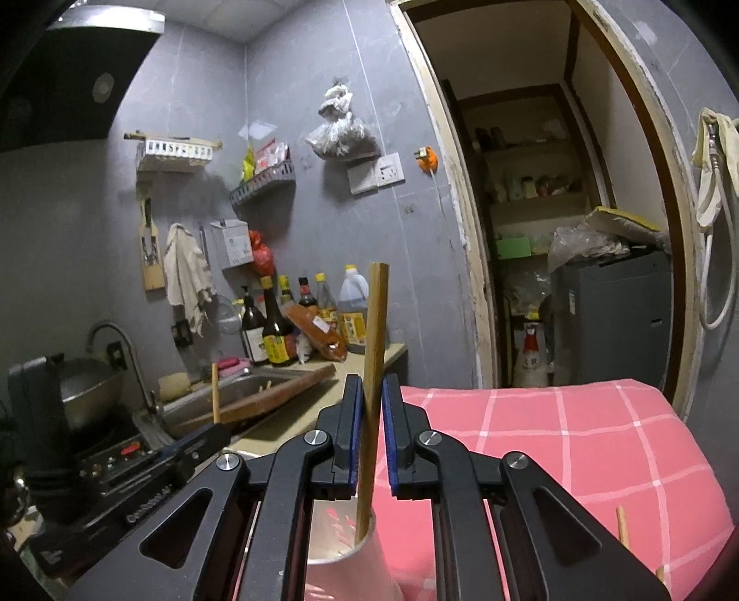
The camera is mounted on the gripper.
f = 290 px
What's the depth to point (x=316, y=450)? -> Point (x=316, y=450) sits about 74 mm away.
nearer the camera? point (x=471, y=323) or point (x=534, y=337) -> Point (x=471, y=323) is nearer.
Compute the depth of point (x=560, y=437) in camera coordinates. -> Its depth is about 253 mm.
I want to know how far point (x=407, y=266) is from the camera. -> Around 777 mm.
